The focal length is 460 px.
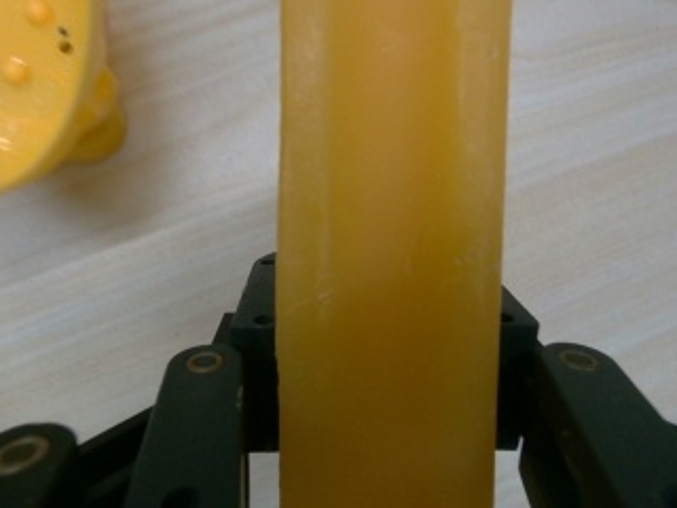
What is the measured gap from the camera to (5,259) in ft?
0.537

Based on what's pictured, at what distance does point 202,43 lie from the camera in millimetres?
180

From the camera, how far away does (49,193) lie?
0.550 feet

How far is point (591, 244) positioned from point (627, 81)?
0.257ft

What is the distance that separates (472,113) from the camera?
0.065m

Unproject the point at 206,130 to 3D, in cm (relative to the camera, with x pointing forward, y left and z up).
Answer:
(17.9, 5.2, 4.9)

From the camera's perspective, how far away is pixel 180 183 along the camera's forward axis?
0.578 feet

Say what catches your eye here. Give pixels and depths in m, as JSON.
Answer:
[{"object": "amber-orange slab", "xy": [392, 210], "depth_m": 0.065}]

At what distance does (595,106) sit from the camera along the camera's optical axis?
210 millimetres

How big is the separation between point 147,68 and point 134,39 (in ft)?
0.041

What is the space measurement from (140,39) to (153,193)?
0.201ft

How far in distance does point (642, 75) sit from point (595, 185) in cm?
5.8

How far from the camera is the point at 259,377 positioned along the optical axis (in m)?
0.080

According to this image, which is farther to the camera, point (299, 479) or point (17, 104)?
point (17, 104)

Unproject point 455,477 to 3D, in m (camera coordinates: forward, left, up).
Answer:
(0.069, -0.018, -0.034)

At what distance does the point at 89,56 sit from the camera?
0.121 metres

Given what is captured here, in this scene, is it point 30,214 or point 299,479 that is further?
point 30,214
